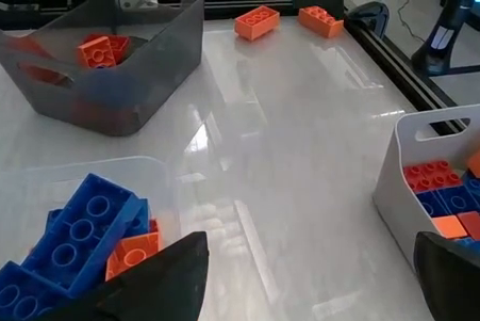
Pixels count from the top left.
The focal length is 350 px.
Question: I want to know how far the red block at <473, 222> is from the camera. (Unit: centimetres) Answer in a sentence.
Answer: The red block at <473, 222> is at a depth of 28 cm.

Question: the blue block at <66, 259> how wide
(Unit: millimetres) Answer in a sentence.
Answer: From the image, the width of the blue block at <66, 259> is estimated at 38 mm.

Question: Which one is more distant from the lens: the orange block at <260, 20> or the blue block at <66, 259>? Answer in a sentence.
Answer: Seen from the camera, of the orange block at <260, 20> and the blue block at <66, 259> the further one is the orange block.

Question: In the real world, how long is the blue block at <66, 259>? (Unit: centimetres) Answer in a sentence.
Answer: The longest measurement of the blue block at <66, 259> is around 6 cm.

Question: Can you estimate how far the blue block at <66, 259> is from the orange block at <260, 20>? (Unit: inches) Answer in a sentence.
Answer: Measured in 3D, the distance from the orange block at <260, 20> to the blue block at <66, 259> is 16 in.

